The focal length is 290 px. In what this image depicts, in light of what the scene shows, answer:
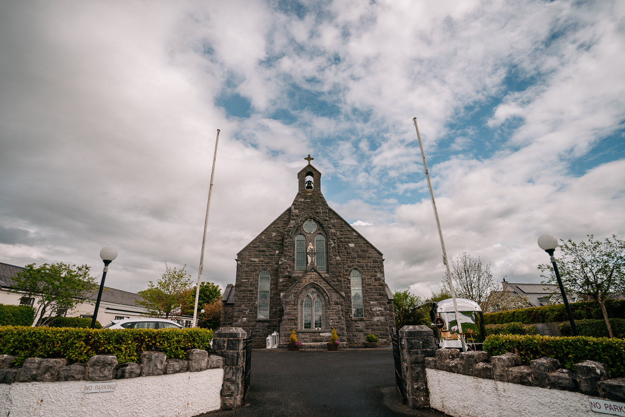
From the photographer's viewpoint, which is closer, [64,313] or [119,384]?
[119,384]

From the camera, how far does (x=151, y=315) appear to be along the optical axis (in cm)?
3384

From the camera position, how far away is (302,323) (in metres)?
19.2

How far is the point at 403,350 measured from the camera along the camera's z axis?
23.5 ft

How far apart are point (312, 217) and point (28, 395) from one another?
749 inches

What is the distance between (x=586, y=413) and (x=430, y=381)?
117 inches

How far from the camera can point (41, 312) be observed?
20594mm

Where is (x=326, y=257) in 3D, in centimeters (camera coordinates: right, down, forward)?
(112, 380, 2234)

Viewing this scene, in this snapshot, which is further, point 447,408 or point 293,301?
point 293,301

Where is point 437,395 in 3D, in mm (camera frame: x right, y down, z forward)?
(2793, 4202, 6453)

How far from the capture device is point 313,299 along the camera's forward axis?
1969cm

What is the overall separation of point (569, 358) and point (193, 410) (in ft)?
23.2

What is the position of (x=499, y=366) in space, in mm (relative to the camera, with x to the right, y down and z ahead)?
(3423, 2892, 5266)

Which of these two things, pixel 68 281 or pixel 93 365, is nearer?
pixel 93 365

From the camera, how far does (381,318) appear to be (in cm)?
2133

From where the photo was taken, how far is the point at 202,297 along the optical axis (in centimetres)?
4659

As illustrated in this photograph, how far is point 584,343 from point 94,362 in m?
8.50

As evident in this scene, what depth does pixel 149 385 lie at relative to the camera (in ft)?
18.9

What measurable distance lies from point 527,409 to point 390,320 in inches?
691

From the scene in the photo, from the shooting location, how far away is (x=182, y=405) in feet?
19.8

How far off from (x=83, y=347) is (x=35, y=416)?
1.27 metres

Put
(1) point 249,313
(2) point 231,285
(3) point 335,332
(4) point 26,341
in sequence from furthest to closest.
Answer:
1. (2) point 231,285
2. (1) point 249,313
3. (3) point 335,332
4. (4) point 26,341

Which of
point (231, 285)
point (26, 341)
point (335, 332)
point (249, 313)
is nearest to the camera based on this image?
point (26, 341)
